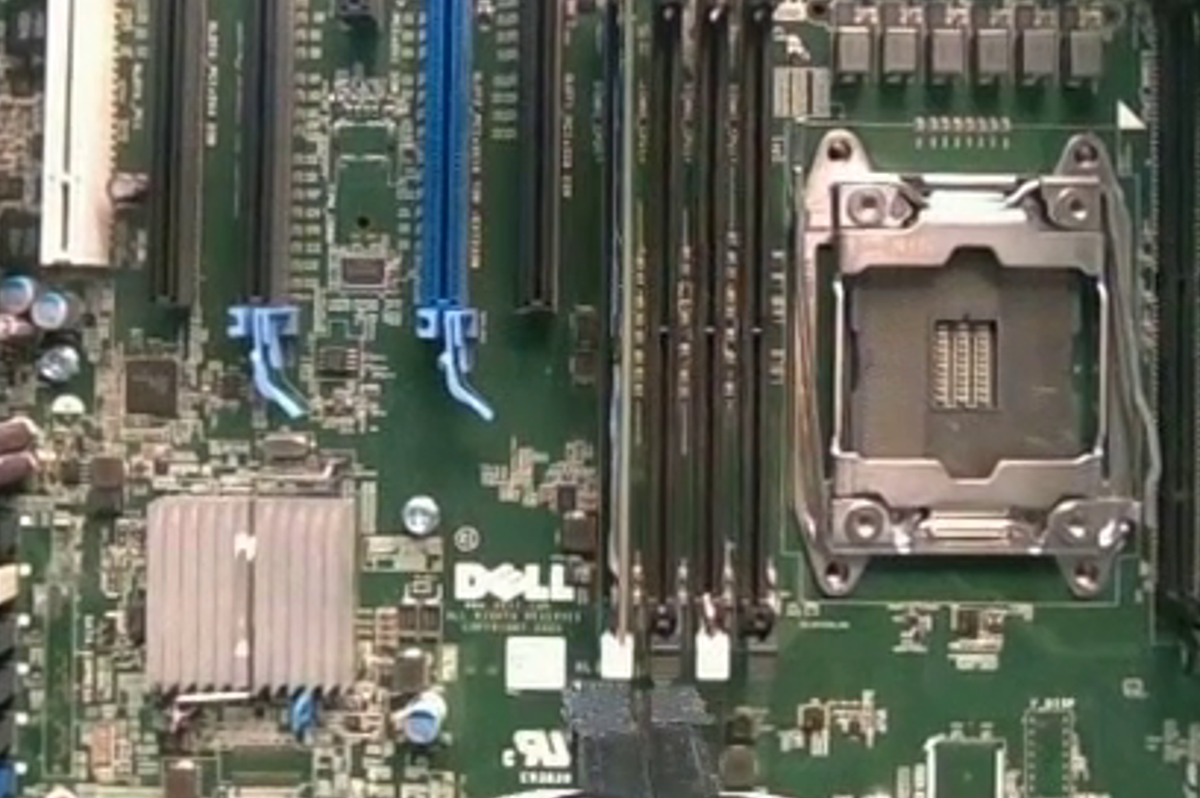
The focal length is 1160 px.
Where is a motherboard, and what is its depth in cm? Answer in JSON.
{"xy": [696, 215], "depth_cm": 26.0}
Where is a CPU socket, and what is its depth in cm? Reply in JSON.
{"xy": [952, 327], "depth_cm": 25.9}
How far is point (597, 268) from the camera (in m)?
0.261
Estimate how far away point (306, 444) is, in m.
0.259
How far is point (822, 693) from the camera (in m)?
0.258
